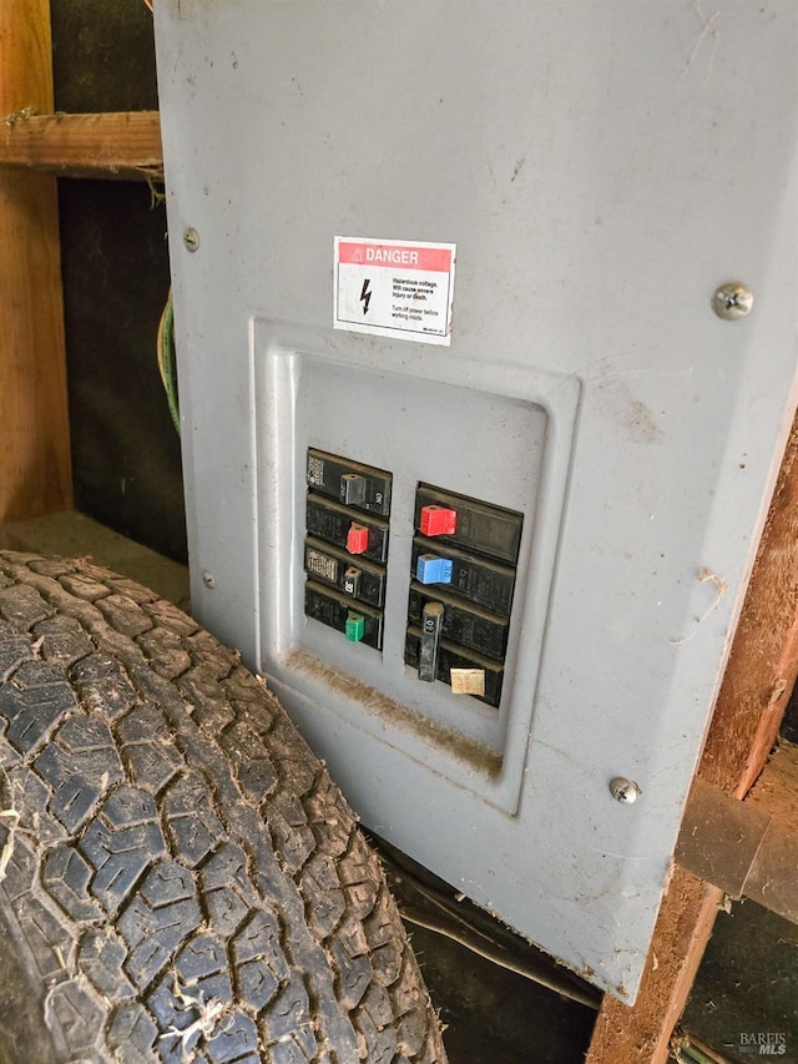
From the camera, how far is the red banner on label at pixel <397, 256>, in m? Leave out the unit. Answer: 0.569
